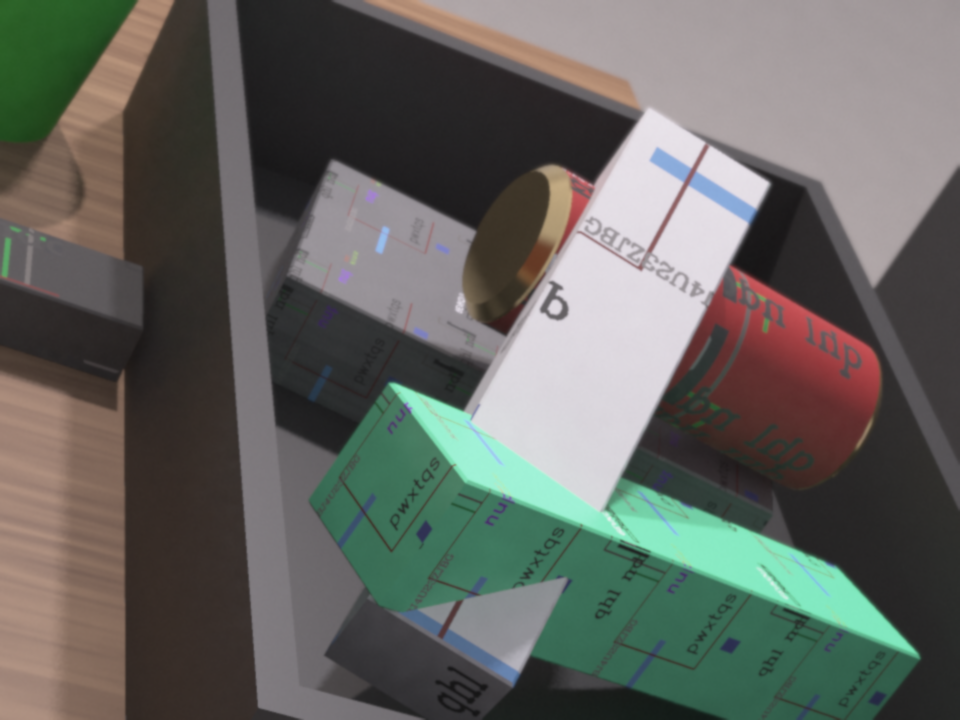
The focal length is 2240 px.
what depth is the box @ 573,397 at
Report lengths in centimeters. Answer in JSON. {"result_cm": 60.6}
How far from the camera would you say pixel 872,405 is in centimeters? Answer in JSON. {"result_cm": 70.9}
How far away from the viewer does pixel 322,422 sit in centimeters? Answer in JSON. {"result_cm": 71.2}
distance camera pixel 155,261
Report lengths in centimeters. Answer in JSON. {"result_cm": 69.5}
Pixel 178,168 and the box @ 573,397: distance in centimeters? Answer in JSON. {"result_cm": 17.1}
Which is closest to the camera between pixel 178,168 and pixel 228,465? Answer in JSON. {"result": "pixel 228,465"}
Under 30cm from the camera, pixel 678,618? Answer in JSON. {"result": false}
